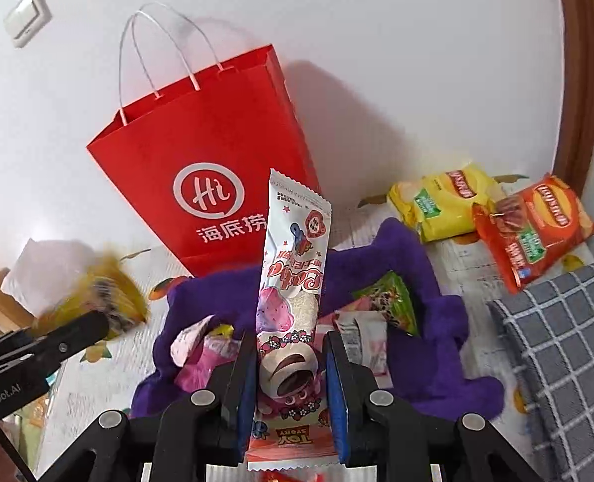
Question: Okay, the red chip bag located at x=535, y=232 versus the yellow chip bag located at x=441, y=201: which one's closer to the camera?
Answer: red chip bag

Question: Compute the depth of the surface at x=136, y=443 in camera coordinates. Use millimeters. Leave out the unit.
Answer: 58

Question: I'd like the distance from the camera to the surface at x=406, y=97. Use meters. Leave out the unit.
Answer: 0.38

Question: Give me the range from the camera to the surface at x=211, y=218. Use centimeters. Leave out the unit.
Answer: 37

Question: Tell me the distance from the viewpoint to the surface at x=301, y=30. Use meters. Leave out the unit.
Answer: 0.32

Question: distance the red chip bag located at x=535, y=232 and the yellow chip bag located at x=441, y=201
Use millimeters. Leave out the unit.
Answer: 134

